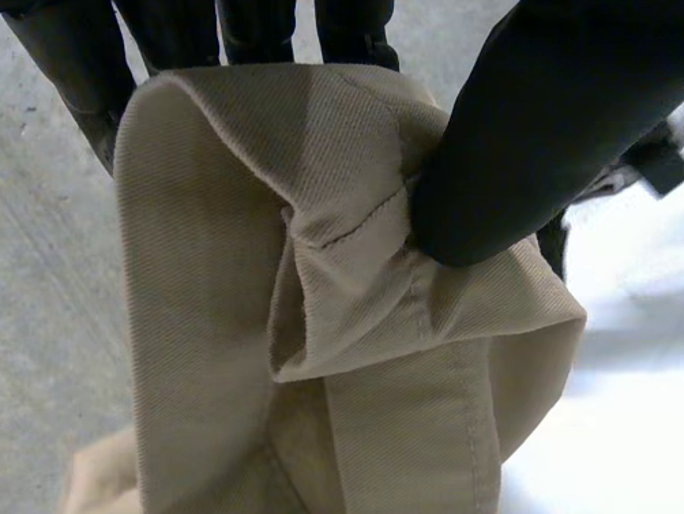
Less than 30 inches between the lens and point x=36, y=498?

Yes

Less than 10 inches between the lens and point x=72, y=190?

No

Less than 9.8 inches between the lens and point x=23, y=307?

No

Less than 10 inches between the lens and point x=78, y=203?

No

